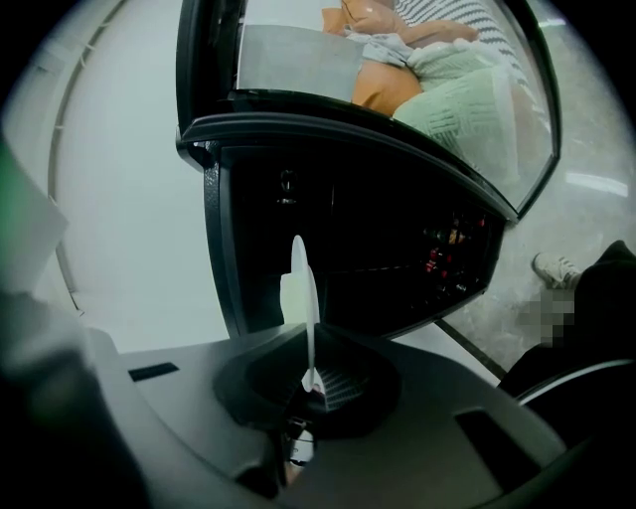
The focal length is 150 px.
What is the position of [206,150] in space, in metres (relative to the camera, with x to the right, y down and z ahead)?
(-0.122, -0.112, 0.123)

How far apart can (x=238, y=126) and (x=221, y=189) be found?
78 mm

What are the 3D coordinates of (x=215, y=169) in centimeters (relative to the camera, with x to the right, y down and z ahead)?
(-11.2, -9.1, 13.3)

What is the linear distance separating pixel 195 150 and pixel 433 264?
76.9 centimetres

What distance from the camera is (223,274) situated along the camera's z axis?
0.559 feet

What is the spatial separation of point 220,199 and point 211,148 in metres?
0.059

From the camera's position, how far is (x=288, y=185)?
20.7cm

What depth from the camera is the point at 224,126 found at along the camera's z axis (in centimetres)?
8.1

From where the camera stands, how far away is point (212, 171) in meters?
0.133

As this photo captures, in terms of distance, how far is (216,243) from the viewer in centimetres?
15.7

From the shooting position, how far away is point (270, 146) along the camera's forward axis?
0.469 ft

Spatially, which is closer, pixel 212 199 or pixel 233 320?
pixel 212 199

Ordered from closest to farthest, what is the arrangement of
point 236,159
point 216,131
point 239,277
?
1. point 216,131
2. point 236,159
3. point 239,277

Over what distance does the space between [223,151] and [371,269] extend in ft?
1.940

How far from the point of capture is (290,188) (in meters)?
0.212

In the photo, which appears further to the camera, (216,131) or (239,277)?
(239,277)

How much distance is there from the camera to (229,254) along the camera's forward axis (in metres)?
0.165
